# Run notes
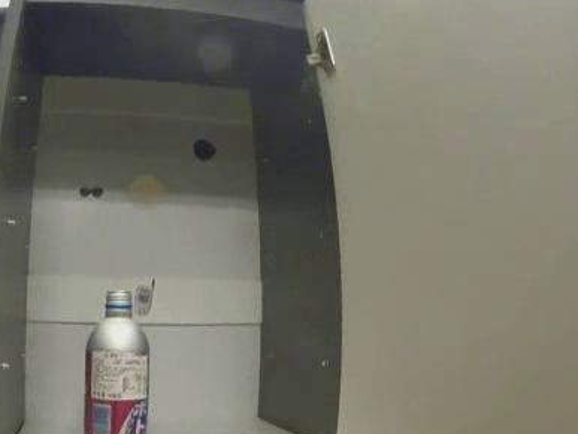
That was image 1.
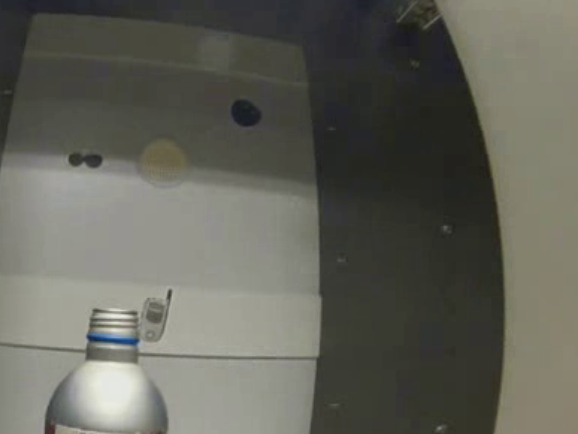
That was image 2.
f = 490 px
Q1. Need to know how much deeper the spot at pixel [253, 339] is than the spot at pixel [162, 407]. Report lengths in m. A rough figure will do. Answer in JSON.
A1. {"answer_m": 0.24}

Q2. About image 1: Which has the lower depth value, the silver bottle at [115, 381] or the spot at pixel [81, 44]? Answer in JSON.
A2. {"answer": "silver bottle at [115, 381]"}

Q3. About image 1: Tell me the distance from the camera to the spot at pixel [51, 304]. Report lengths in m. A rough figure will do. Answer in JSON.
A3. {"answer_m": 0.55}

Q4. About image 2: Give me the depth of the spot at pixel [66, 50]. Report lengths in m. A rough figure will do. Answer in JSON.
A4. {"answer_m": 0.47}

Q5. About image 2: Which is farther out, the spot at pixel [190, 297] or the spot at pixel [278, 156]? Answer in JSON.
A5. {"answer": "spot at pixel [278, 156]"}

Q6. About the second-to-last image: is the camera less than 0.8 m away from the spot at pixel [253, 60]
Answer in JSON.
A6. {"answer": true}

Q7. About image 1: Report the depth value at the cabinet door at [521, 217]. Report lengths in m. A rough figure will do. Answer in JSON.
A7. {"answer_m": 0.27}

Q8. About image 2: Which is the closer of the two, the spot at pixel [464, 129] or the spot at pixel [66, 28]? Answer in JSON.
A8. {"answer": "spot at pixel [464, 129]"}

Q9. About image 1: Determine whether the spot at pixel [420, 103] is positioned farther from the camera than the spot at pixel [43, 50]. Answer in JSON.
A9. {"answer": false}

